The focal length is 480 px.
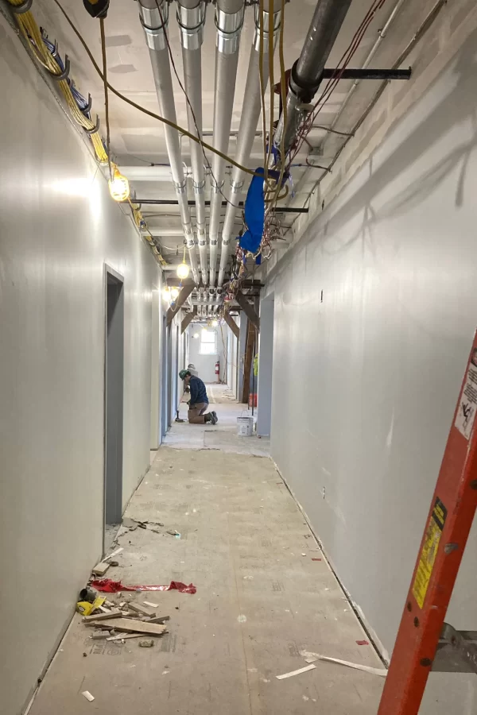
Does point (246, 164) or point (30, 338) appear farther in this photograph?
point (246, 164)

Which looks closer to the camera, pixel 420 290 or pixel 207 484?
pixel 420 290

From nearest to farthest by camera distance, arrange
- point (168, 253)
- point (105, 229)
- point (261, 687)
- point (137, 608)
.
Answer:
point (261, 687)
point (137, 608)
point (105, 229)
point (168, 253)

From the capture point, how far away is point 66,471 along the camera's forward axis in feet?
7.64

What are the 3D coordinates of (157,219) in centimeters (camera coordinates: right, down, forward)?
(-89, -151, 523)

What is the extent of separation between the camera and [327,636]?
8.05 feet

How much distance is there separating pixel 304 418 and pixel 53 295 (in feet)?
8.96

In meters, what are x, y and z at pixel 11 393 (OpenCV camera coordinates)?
(-0.78, 0.12, 1.64)

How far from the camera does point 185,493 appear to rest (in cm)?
484

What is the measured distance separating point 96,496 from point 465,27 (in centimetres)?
294

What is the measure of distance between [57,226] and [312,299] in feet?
8.09

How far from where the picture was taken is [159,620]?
254cm

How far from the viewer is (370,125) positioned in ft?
8.93

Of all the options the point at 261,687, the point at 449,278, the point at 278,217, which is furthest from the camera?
the point at 278,217

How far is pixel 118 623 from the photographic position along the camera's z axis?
248 cm

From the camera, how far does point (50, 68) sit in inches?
73.7

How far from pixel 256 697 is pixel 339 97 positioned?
3018 mm

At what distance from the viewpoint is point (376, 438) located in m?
2.43

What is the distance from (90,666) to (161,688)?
37cm

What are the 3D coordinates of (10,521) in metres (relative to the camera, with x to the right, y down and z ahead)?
(-0.79, 0.57, 1.65)

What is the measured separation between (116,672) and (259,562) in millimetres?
1358

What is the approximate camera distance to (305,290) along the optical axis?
176 inches

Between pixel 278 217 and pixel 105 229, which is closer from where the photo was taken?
pixel 105 229
